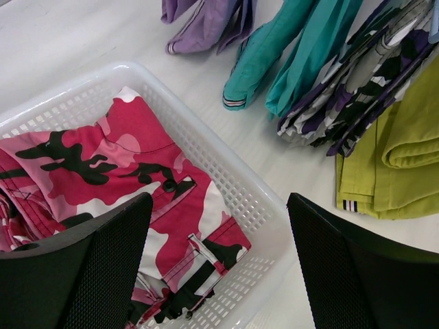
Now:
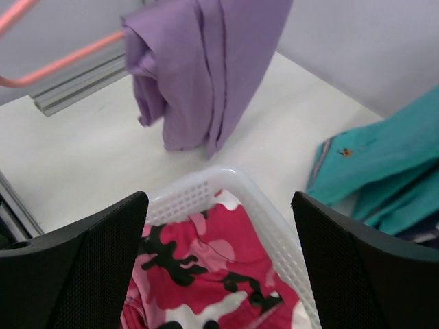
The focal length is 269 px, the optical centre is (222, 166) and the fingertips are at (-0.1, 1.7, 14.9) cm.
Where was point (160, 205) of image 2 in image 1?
[54, 107]
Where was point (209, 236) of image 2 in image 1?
[114, 133]
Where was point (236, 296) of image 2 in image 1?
[150, 186]
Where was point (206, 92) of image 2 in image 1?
out of view
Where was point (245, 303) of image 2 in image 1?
[159, 191]
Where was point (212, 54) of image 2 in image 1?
out of view
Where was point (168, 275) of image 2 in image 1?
[79, 178]
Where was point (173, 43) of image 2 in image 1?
out of view
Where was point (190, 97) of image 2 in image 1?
out of view
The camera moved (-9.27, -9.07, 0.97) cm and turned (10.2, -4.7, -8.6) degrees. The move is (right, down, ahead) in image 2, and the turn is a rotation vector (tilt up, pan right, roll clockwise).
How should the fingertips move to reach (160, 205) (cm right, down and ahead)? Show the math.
Match in image 1: (54, 107)
Lens distortion: small
With the camera's turn undone = (54, 107) rotated by (-10.2, 4.7, 8.6) degrees = (94, 136)
Disparity in y = 136 - 205 = -69 px
Pixels from centre = 136 - 166 = -30 px
Depth = (focal length * move down - pixels from centre * move ahead) / disparity = (269 * (-9.07) - (-30) * 0.97) / (-69) = (-2439.83 - (-29.1)) / (-69) = -2410.73 / (-69) = 34.9 cm
Right of the camera = (x - centre x) * depth / focal length = (160 - 222) * 34.9 / 269 = -8.0 cm
Down from the camera = (y - centre y) * depth / focal length = (205 - 166) * 34.9 / 269 = 5.1 cm
Offset = (right, down, depth) - fingertips = (-8.0, 5.1, 34.9) - (-0.1, 1.7, 14.9) = (-7.9, 3.4, 20.0) cm
Between the fingers? no
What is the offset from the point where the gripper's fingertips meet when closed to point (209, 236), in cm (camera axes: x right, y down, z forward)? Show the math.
Match in image 1: (114, 133)
Lens distortion: small
With the camera's turn undone = (114, 133) rotated by (-10.2, 4.7, 8.6) degrees = (142, 168)
Disparity in y = 168 - 236 = -68 px
Pixels from centre = 168 - 166 = 2 px
Depth = (focal length * move down - pixels from centre * move ahead) / disparity = (269 * (-9.07) - 2 * 0.97) / (-68) = (-2439.83 - 1.94) / (-68) = -2441.77 / (-68) = 35.9 cm
Right of the camera = (x - centre x) * depth / focal length = (209 - 222) * 35.9 / 269 = -1.7 cm
Down from the camera = (y - centre y) * depth / focal length = (236 - 166) * 35.9 / 269 = 9.3 cm
Offset = (right, down, depth) - fingertips = (-1.7, 9.3, 35.9) - (-0.1, 1.7, 14.9) = (-1.6, 7.6, 21.0) cm
Between the fingers? no
